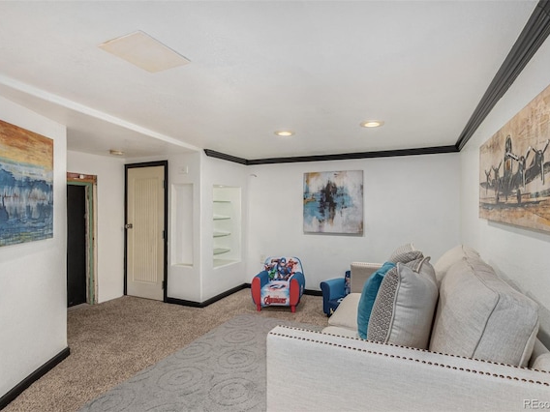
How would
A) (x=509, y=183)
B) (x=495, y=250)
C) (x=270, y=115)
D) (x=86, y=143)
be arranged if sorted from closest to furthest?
(x=509, y=183), (x=495, y=250), (x=270, y=115), (x=86, y=143)

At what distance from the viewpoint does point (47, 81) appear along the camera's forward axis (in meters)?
2.06

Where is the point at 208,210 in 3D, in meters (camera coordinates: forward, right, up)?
(4.59, -0.95, -0.06)

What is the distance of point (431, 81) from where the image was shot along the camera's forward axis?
80.8 inches

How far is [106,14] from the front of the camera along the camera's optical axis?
1344 mm

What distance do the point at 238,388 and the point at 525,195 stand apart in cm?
224

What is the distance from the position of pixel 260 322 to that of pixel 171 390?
155 centimetres

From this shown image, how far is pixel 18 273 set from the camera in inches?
94.3

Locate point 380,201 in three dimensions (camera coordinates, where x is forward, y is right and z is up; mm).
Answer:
(4656, 1533, 65)

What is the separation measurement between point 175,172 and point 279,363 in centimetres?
365

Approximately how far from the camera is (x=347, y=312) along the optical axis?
262 centimetres

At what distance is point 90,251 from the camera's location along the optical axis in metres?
4.53

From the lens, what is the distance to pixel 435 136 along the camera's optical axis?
3678 mm

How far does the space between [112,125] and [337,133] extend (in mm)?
2259

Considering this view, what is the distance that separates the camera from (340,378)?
1326 millimetres

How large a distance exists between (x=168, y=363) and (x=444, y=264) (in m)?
2.40

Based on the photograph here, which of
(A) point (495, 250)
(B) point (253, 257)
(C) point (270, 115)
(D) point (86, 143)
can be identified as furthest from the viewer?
(B) point (253, 257)

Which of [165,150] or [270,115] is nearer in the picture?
[270,115]

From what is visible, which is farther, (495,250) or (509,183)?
(495,250)

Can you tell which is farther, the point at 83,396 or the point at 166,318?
the point at 166,318

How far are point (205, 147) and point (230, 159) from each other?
0.68 metres

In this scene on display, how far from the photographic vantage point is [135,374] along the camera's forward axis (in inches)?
103

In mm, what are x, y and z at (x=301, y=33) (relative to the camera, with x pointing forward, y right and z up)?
(1478, 123, 801)
